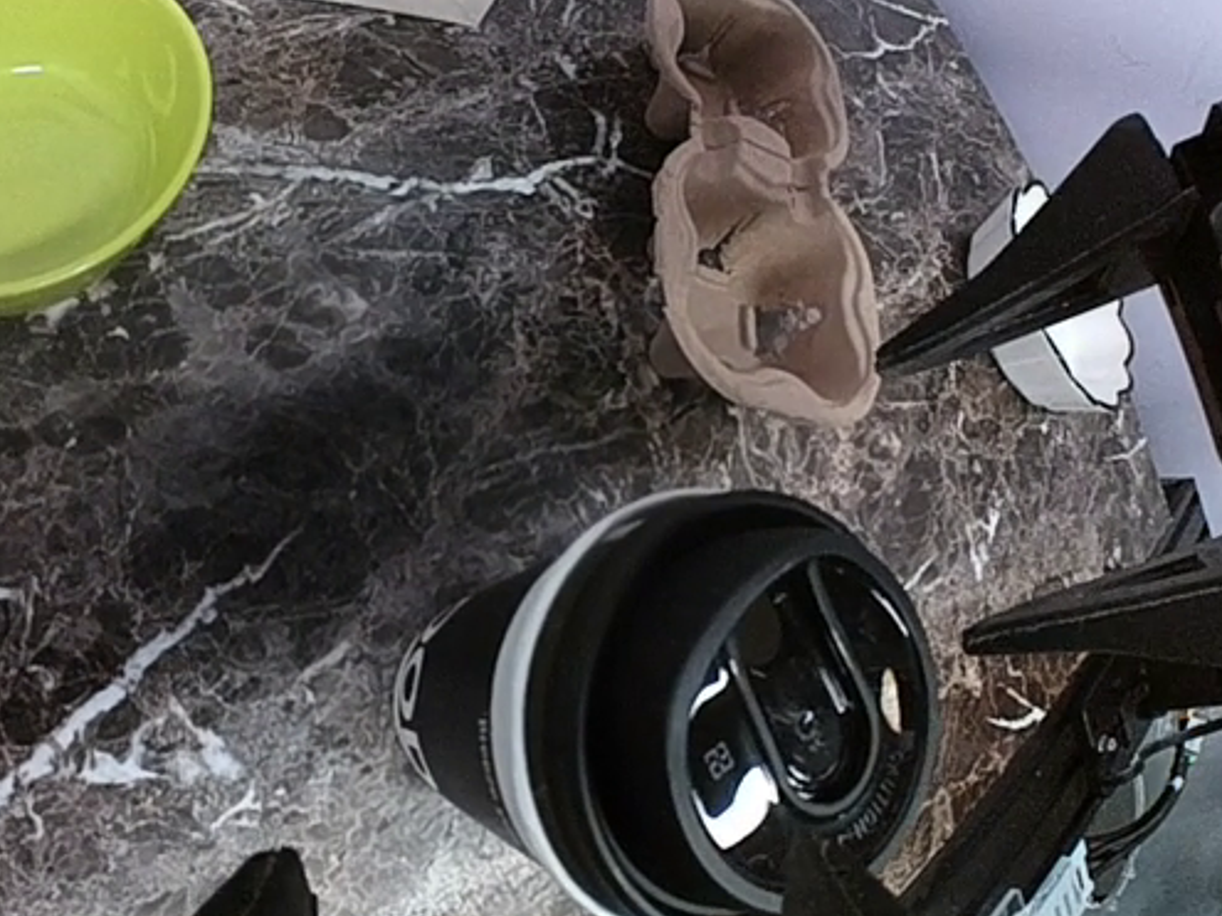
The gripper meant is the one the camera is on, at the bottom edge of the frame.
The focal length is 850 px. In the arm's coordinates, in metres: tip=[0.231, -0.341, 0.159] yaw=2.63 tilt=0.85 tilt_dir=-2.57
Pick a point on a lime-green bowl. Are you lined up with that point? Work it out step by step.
Lime-green bowl: at (1, 124)
Going straight down, the gripper lands at: (297, 781)
Offset right in the image ≈ -0.111 m
Offset up in the image ≈ 0.177 m
Image right, in the arm's axes = (cos(yaw), sin(yaw)) = (cos(2.63), sin(2.63)) = (-0.872, 0.490)
Image up, in the arm's axes = (-sin(yaw), cos(yaw)) = (-0.490, -0.872)
Move = offset right × image right + offset up × image up = -0.111 × (-0.872, 0.490) + 0.177 × (-0.490, -0.872) = (0.010, -0.209) m
Target = tip + move = (0.231, -0.341) + (0.010, -0.209) = (0.241, -0.550) m
Distance to move = √(0.010² + (-0.209)²) = 0.209 m
Lined up (within 0.02 m)? 0.209 ≥ 0.02, so no
